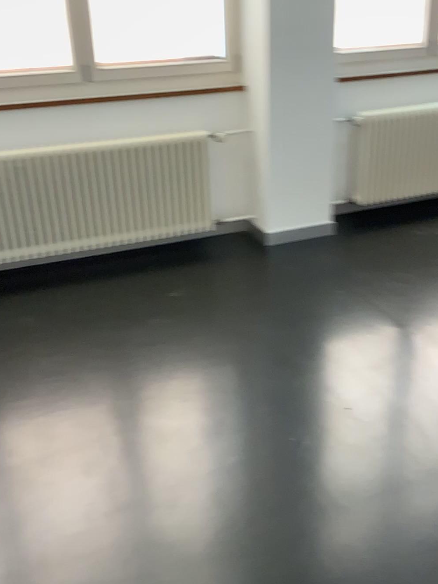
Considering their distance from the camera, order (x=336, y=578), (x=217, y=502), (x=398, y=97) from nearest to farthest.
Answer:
(x=336, y=578), (x=217, y=502), (x=398, y=97)

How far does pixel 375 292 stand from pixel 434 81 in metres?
1.84

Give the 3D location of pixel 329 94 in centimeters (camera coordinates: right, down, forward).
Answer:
(68, -121, 426)

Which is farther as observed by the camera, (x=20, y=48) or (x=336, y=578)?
(x=20, y=48)

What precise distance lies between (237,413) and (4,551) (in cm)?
97

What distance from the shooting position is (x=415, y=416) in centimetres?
260

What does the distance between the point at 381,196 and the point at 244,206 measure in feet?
3.08

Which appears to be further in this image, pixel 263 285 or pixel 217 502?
pixel 263 285

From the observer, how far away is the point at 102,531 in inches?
84.1

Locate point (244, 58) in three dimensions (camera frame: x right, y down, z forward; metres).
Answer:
(0.15, -1.37, 4.11)

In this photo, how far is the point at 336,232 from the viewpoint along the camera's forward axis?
4.47 m

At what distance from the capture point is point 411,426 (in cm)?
255

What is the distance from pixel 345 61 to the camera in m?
4.39

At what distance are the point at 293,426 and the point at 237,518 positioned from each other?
20.4 inches

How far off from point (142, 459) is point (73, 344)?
3.09 feet

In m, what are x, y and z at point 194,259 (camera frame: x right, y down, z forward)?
(-0.14, -0.19, 4.12)

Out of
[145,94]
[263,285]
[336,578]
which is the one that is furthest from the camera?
[145,94]

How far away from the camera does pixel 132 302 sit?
361 cm

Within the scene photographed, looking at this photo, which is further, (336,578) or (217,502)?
(217,502)

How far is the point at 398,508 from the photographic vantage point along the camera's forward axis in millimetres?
2169

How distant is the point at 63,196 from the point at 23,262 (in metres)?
0.44

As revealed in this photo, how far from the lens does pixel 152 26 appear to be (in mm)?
3976

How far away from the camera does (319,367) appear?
2.96 metres
